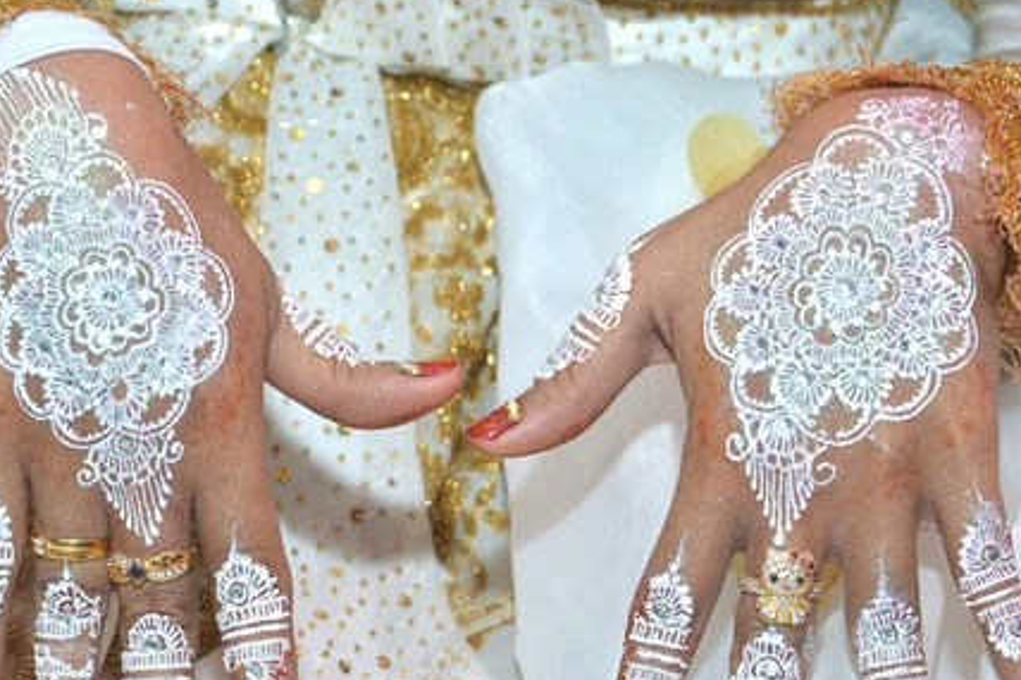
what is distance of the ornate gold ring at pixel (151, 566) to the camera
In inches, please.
20.9
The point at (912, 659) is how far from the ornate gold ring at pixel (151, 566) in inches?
6.7
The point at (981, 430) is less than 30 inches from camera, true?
yes
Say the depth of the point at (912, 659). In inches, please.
20.8
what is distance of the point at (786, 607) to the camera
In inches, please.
20.9
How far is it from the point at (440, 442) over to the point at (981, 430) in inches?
5.7
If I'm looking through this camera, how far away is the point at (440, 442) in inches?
24.0
